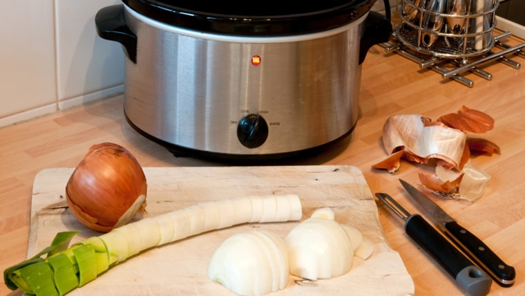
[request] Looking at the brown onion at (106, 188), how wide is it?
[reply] 0.3ft
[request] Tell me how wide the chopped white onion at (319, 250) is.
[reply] 0.2ft
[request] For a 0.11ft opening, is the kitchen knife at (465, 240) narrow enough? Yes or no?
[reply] yes
